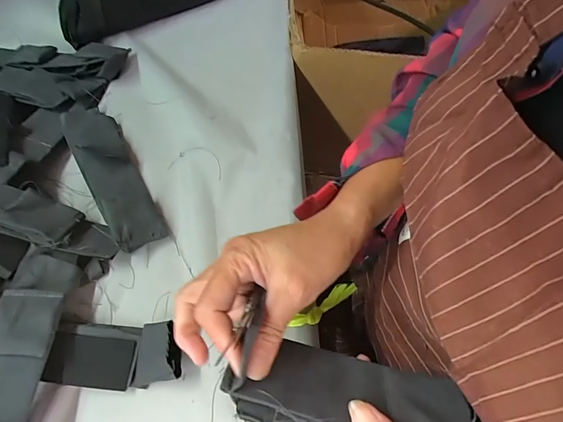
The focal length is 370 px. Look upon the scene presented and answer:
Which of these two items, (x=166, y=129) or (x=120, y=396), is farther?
(x=166, y=129)

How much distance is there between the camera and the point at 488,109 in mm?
157

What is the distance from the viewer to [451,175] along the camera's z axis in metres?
0.177

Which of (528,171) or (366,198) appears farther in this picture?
(366,198)

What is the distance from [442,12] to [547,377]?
963 millimetres

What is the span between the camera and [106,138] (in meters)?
0.394

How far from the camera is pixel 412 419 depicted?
0.707 feet

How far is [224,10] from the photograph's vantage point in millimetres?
518

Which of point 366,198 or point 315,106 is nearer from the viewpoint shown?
point 366,198

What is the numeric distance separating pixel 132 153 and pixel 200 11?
0.240 metres

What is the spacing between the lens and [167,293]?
33.3cm

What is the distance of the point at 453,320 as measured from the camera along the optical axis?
192 mm

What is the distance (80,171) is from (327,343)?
0.308m

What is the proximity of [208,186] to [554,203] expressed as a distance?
0.292 m

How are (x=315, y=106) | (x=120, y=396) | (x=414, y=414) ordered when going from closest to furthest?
(x=414, y=414) < (x=120, y=396) < (x=315, y=106)

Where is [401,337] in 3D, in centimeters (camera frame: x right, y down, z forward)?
(9.2, 9.6, 28.2)

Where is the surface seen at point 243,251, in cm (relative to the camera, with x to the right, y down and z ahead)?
(-2.3, 2.5, 22.8)

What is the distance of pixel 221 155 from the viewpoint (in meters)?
0.388

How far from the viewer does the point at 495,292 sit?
6.92 inches

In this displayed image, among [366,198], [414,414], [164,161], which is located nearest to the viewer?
[414,414]

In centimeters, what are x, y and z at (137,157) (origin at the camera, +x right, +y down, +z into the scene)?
(-15.7, -5.8, 40.2)

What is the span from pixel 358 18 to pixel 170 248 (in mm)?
792

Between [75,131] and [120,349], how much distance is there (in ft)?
0.799
